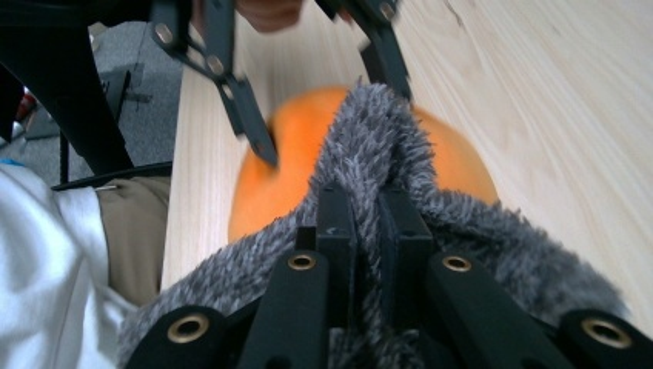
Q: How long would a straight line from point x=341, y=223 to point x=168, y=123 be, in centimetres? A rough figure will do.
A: 125
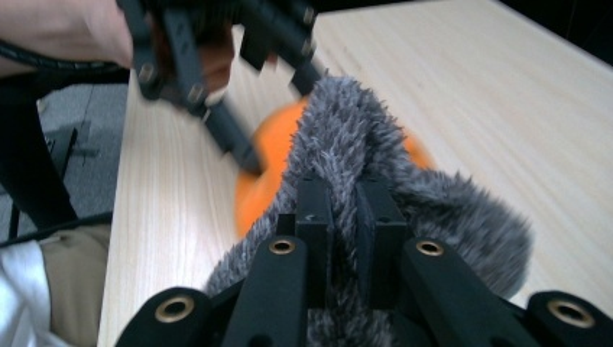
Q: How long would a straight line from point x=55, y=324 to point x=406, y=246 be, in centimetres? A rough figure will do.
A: 35
